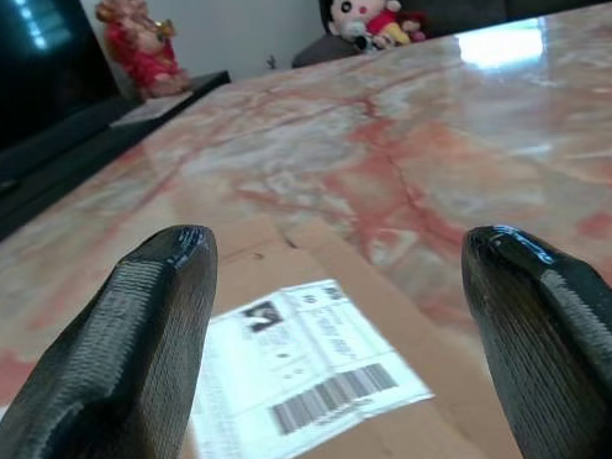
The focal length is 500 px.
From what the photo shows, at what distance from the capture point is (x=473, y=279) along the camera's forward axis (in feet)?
0.330

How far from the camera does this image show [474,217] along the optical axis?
1.022 ft

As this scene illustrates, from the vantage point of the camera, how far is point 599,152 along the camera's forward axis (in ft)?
1.126

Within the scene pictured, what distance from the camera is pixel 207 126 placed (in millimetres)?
694

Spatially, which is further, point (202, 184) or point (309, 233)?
point (202, 184)

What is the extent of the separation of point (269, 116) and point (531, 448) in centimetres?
60.5

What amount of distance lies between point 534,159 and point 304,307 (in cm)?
21.3

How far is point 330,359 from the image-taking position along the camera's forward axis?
219mm

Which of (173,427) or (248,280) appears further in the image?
(248,280)

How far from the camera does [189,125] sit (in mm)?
732

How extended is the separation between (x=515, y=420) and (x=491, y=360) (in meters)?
0.012

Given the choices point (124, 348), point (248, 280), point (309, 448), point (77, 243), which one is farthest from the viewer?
point (77, 243)

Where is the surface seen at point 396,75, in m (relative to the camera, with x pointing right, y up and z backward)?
(0.120, 0.204, -0.663)

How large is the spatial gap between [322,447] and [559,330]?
0.440 ft

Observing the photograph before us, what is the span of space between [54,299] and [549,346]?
373mm

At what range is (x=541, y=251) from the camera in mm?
82

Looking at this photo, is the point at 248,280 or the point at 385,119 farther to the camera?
the point at 385,119

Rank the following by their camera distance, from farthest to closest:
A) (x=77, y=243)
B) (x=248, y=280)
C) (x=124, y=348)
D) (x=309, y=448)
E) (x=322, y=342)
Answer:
1. (x=77, y=243)
2. (x=248, y=280)
3. (x=322, y=342)
4. (x=309, y=448)
5. (x=124, y=348)

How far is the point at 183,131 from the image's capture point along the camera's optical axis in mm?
712

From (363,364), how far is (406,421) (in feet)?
0.109

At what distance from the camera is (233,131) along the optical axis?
63.7cm

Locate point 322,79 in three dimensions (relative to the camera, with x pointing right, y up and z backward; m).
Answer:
(0.025, 0.228, -0.758)

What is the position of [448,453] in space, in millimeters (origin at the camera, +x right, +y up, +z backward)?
(48, -75, -172)
